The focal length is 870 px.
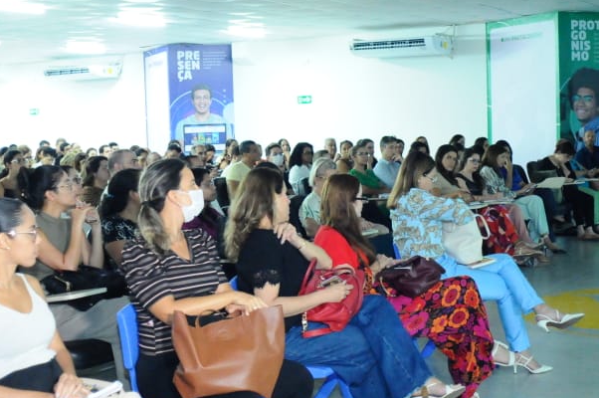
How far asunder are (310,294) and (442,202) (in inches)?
69.4

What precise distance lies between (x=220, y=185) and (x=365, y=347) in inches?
224

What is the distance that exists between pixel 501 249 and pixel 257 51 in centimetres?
1015

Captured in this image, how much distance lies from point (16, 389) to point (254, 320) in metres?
0.84

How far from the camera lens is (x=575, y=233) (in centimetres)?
1104

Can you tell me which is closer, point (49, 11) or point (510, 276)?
point (510, 276)

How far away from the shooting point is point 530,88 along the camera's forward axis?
14.0 metres

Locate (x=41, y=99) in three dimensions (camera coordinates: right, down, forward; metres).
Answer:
(-6.27, -2.41, 21.24)

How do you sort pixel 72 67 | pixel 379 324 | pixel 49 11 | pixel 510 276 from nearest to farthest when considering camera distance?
pixel 379 324 < pixel 510 276 < pixel 49 11 < pixel 72 67

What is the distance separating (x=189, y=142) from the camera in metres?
18.0

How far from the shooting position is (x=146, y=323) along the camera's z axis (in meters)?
3.39

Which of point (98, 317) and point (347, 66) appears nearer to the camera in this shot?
point (98, 317)

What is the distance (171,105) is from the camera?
58.5ft

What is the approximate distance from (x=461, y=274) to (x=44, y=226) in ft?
8.01

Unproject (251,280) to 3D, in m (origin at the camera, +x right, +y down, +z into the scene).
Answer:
(-0.20, 0.34, 3.68)

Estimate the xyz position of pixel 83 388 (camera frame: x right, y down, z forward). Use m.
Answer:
(-0.70, 0.61, 2.86)

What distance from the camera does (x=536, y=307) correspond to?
527 cm

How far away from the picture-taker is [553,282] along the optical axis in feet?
25.9

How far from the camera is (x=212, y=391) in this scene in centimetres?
312

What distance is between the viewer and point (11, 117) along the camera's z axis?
2183 cm

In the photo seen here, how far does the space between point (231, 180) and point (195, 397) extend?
19.4 feet

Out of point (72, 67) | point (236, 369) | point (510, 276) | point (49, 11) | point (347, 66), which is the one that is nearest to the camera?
point (236, 369)

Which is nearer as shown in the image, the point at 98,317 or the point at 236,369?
the point at 236,369
